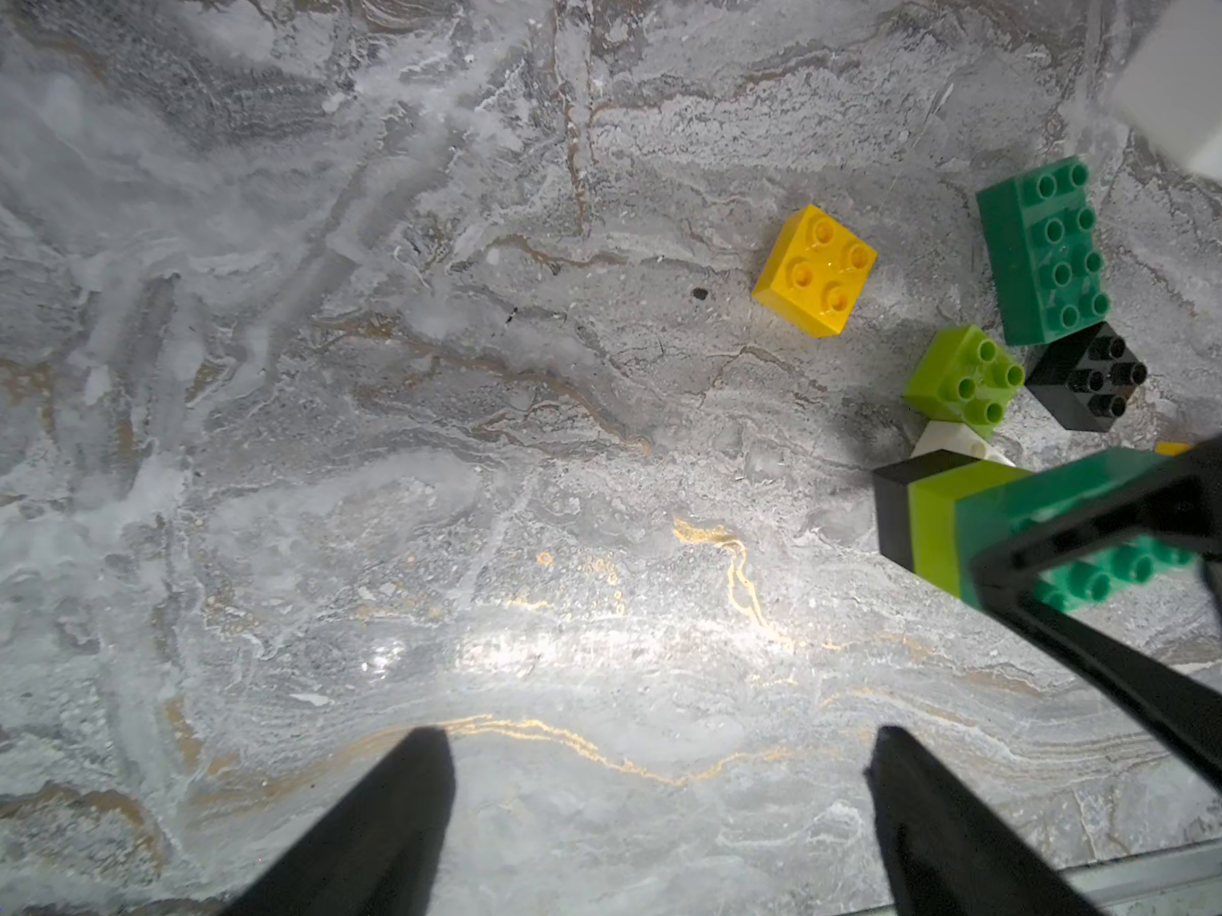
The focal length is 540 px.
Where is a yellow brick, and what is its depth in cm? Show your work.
Location: (814, 275)
Edges: (772, 250), (859, 293)
Apparent size = √((859 − 772)² + (293 − 250)²) = 97 px
True size ≈ 3.5 cm
Depth = focal length × true size / apparent size = 540 × 3.5 / 97 = 19.5 cm
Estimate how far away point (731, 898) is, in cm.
23.3
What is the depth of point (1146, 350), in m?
0.256
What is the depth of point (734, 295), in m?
0.207
